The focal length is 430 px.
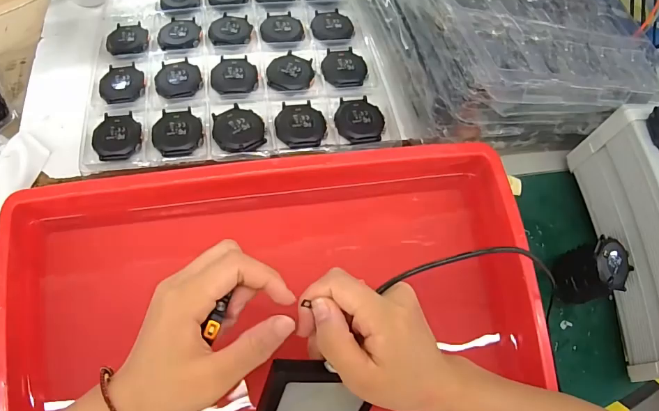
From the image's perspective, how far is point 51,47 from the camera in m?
0.407

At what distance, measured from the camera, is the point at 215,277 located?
22.4 cm

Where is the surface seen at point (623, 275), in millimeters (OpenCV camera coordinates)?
(289, 61, 342)

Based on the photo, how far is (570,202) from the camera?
1.499 ft

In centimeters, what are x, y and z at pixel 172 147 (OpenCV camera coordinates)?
(-14.0, -5.4, 36.8)

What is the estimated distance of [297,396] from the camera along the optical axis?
0.256m

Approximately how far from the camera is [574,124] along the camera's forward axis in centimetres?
39.5

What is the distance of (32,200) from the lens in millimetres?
294

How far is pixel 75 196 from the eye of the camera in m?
0.306

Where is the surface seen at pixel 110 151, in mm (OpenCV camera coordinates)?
(-195, -51, 350)

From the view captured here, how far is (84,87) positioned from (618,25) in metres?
0.650

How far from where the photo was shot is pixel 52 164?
13.77 inches

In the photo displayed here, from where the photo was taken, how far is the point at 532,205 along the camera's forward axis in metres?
0.452

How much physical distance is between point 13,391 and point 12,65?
1.331ft
